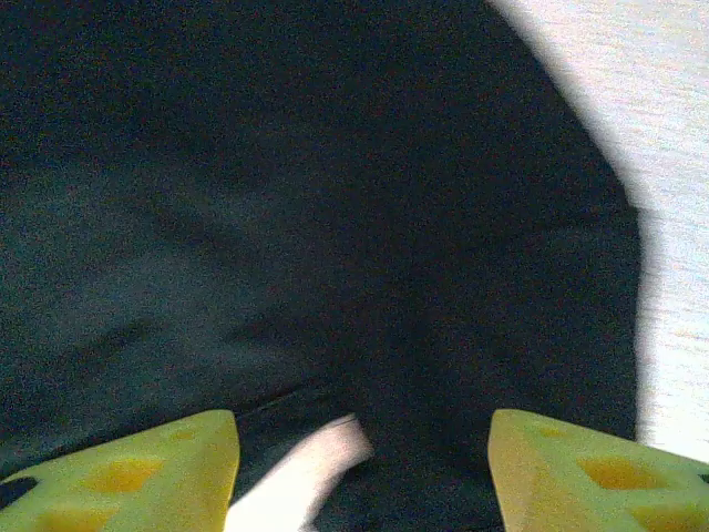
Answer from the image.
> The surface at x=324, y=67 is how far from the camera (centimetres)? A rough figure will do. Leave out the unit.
26
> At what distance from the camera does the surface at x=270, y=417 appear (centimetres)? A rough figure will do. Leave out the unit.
23
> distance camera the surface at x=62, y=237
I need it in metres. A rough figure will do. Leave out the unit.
0.23
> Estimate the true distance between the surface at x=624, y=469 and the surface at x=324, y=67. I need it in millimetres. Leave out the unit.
251
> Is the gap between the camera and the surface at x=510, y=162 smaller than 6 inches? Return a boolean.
false
